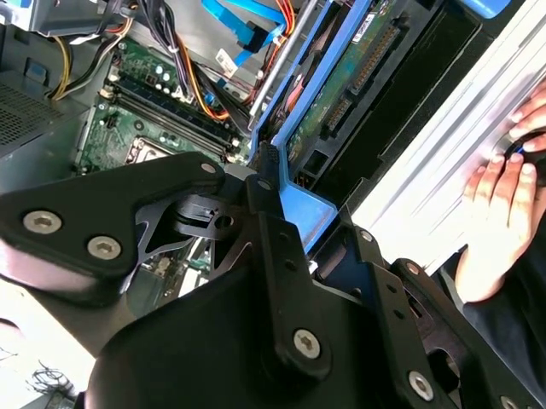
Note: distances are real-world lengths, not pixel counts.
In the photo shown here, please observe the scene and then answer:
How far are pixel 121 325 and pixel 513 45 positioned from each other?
0.455m

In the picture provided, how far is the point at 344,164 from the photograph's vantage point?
148 mm

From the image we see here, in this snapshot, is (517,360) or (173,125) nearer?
(173,125)

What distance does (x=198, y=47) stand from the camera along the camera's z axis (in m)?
0.362

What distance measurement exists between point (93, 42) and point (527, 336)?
0.737m

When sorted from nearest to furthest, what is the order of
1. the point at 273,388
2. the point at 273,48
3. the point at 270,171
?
1. the point at 273,388
2. the point at 270,171
3. the point at 273,48

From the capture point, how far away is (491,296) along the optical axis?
588 millimetres

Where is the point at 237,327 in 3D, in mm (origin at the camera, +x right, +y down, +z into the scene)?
(-7, 26, 69)

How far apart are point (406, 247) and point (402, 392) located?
1.525ft

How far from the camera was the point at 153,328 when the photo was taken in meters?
0.061

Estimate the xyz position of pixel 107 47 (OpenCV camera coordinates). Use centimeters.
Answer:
(-16.7, -15.7, 34.0)

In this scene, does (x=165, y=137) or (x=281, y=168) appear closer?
(x=281, y=168)

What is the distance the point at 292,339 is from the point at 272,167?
85 millimetres

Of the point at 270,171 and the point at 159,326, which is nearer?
the point at 159,326

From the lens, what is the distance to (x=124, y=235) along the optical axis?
73mm

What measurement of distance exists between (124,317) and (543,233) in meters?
0.604

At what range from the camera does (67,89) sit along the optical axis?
0.358 meters

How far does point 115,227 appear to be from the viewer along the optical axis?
0.244 feet

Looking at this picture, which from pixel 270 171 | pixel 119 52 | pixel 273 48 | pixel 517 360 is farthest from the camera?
pixel 517 360

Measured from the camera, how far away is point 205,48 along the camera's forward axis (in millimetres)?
363

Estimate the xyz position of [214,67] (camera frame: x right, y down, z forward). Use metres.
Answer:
(-0.055, -0.129, 0.324)

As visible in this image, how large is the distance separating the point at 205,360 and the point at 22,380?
2319 mm

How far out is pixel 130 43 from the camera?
0.347 metres
